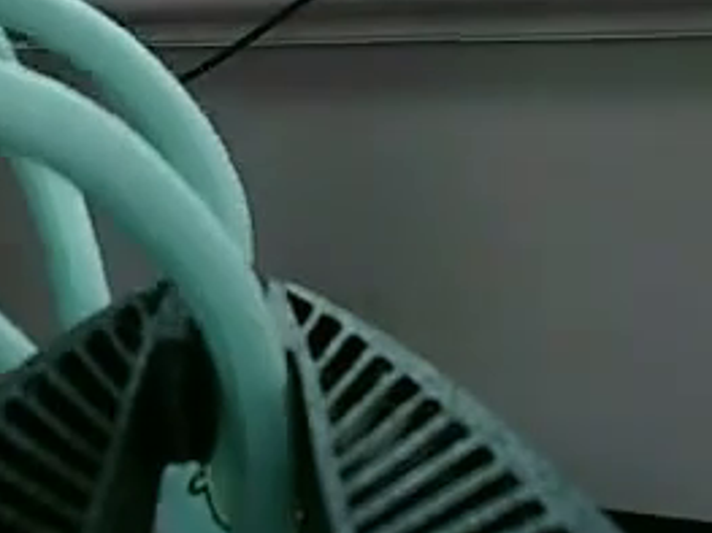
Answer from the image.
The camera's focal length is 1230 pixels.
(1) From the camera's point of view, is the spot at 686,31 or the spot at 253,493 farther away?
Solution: the spot at 686,31
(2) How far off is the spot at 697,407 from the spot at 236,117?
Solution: 20.1cm
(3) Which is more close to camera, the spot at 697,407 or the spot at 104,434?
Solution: the spot at 104,434
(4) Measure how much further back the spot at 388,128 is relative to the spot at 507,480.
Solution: 32.1cm
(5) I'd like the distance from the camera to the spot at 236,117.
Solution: 43.6cm
